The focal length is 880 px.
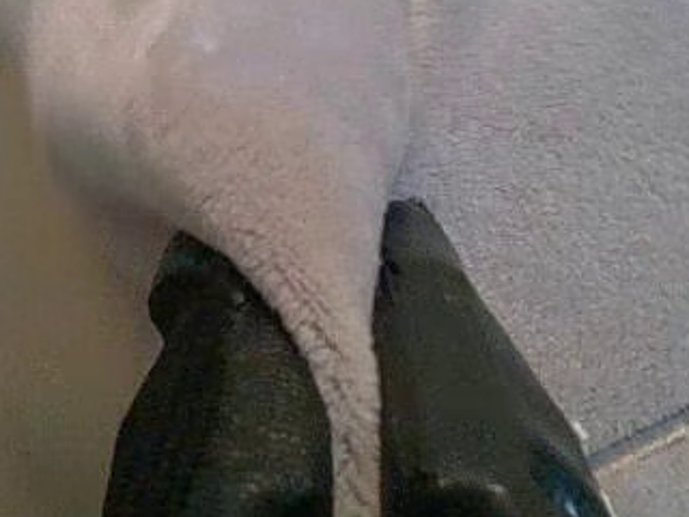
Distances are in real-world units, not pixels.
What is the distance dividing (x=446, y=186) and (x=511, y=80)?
17mm

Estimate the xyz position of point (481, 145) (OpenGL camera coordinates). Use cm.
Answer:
(1.6, 1.3, -10.6)

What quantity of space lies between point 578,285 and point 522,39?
0.105 feet

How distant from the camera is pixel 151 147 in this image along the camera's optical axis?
77 millimetres

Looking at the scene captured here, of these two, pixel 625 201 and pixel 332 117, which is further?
pixel 625 201

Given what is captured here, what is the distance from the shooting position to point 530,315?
0.101m

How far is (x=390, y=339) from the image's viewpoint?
6.8 centimetres

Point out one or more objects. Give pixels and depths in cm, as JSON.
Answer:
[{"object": "grey pillow", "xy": [580, 72], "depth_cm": 11.1}]

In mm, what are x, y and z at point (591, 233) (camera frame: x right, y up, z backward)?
(27, 3, -103)

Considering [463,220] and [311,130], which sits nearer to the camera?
[311,130]

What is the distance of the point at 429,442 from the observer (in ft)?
0.204

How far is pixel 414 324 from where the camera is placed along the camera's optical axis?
6.9 centimetres

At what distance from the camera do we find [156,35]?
8.7cm

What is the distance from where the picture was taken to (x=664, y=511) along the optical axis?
94 mm

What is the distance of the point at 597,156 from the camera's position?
10.6 cm

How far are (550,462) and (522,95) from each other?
0.056 metres

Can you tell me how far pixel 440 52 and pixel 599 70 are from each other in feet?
0.065
